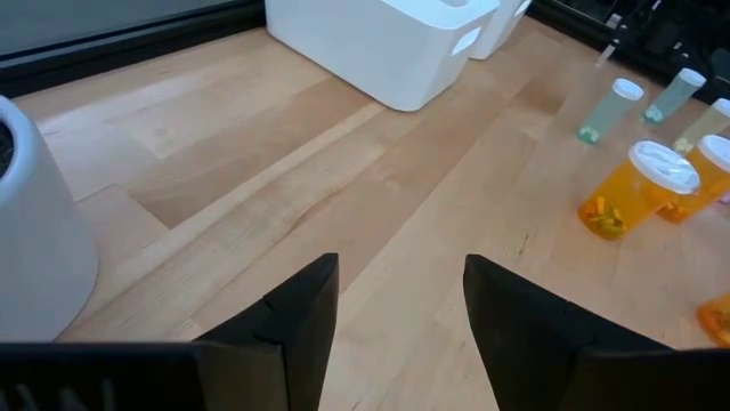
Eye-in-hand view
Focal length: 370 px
[INFO] measured fingertip distance to the plant pot at 49,257: 12.8 cm.
[INFO] finger-to-white cap at 663,166 gap: 23.4 cm.
